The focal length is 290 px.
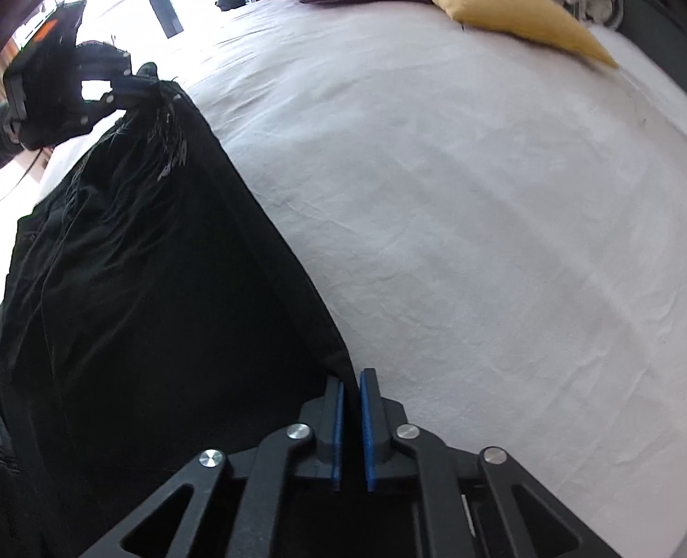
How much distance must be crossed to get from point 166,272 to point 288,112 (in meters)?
0.170

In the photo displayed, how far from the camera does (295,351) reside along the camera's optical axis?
137mm

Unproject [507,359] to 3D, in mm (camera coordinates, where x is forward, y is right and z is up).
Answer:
(124, 83, -39)

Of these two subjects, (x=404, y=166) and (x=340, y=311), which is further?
(x=404, y=166)

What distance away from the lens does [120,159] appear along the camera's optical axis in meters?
0.221

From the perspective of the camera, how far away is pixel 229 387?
0.132 meters

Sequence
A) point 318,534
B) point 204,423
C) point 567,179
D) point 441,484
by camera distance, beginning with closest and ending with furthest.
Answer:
point 441,484, point 318,534, point 204,423, point 567,179

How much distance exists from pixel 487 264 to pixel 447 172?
0.072 meters

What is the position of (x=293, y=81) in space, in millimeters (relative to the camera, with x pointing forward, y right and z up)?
(251, -53, 212)

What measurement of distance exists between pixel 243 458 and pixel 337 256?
114 millimetres

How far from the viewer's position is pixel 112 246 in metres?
0.178

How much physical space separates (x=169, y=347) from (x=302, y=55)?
362 mm

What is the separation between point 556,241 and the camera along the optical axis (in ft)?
0.484

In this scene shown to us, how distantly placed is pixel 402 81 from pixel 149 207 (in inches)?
10.05

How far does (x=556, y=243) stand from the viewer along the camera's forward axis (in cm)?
14.7

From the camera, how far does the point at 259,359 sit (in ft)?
0.447

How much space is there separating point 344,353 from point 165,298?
0.119m

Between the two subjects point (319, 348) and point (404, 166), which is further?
point (404, 166)

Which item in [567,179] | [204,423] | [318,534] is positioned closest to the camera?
[318,534]

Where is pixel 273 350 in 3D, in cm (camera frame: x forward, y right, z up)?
(13.8, -3.5, -3.5)

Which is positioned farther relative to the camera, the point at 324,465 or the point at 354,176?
the point at 354,176

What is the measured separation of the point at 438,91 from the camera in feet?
0.721

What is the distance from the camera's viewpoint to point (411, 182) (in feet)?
0.570
